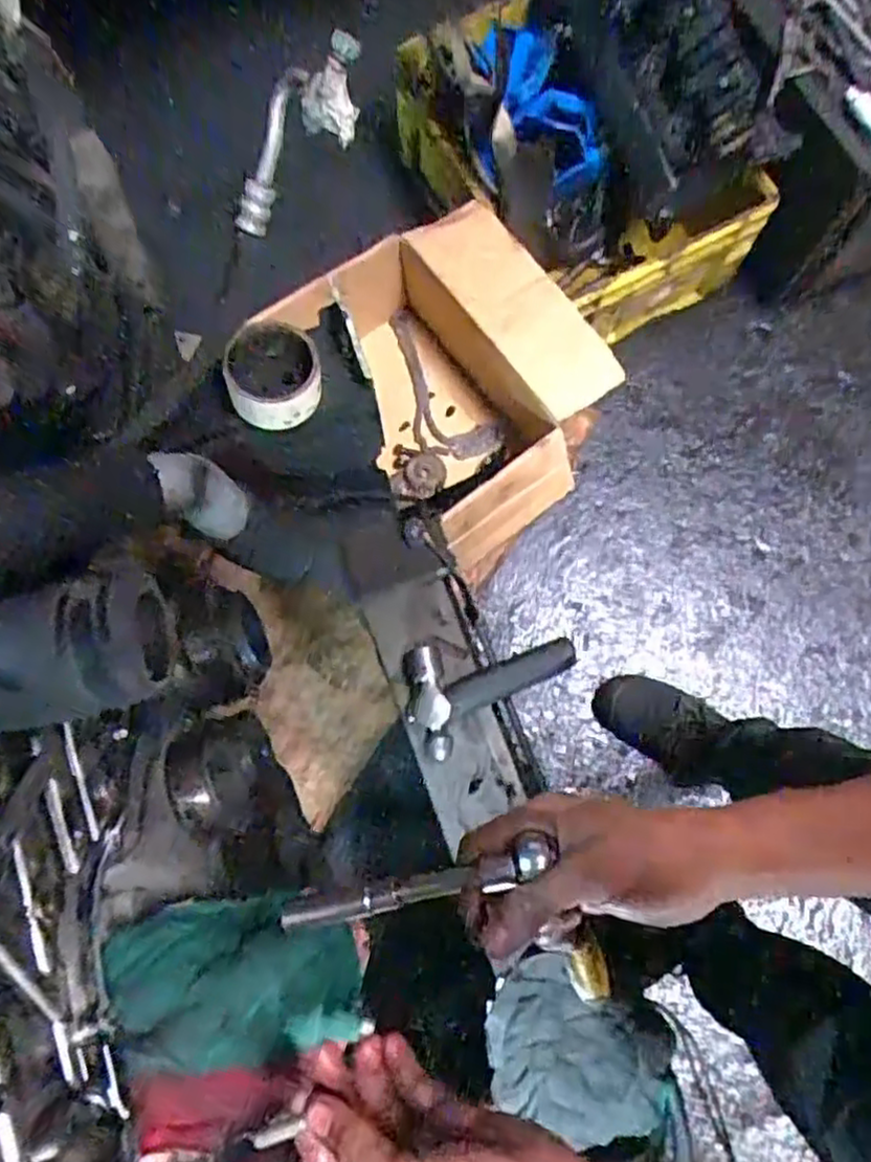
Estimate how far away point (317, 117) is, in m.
0.52
